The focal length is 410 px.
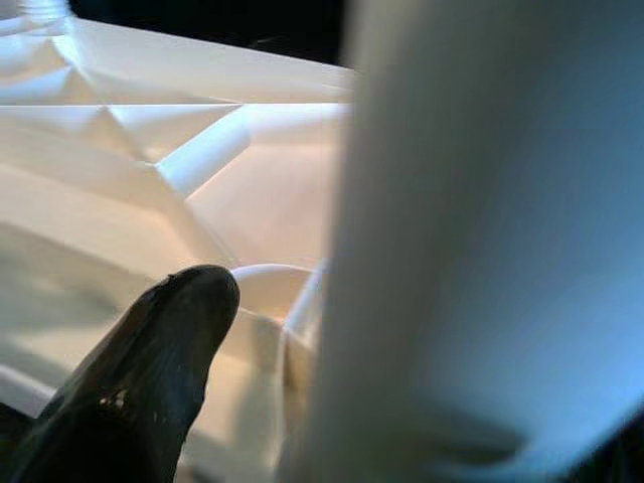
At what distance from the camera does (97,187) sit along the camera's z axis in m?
0.222

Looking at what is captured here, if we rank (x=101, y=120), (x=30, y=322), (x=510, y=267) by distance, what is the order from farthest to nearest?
(x=101, y=120) → (x=30, y=322) → (x=510, y=267)

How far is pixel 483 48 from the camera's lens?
65mm

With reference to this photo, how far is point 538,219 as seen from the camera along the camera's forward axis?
0.058 metres

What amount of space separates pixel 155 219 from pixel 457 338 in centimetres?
18.5

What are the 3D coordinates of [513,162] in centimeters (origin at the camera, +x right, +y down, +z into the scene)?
(2.9, -1.1, 6.0)

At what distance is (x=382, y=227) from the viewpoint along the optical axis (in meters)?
0.084

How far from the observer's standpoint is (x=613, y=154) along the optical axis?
51 millimetres

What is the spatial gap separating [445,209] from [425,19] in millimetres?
34

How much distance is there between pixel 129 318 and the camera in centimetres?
7.0

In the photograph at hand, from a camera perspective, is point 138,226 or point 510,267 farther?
point 138,226

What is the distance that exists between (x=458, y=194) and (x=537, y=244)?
1.4cm

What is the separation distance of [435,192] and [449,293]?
0.018m

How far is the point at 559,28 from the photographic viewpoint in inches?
2.29

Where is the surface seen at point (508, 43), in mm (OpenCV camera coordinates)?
(29, -29, 62)

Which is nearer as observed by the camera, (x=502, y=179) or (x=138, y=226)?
(x=502, y=179)

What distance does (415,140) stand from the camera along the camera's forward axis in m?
0.078

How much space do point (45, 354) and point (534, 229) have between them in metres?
0.174

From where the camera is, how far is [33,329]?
16.5cm

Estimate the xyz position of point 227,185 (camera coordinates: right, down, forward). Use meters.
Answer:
(-0.052, -0.028, 0.230)

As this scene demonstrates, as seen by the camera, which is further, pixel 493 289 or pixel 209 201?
pixel 209 201

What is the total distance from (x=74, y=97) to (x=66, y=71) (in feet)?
0.132

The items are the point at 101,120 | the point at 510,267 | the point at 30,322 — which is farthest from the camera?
the point at 101,120
